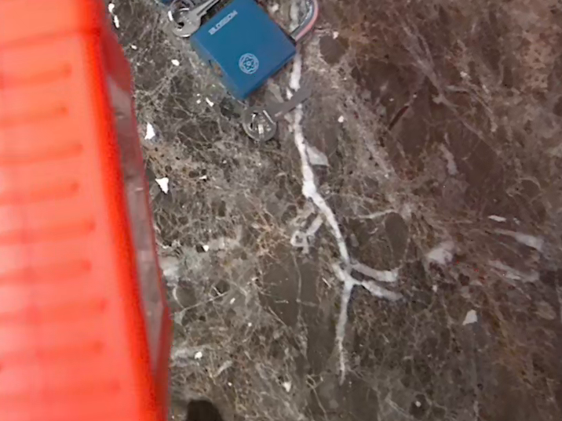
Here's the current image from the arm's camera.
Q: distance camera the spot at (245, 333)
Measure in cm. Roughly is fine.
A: ~29 centimeters
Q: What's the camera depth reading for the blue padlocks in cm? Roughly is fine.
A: ~29 centimeters
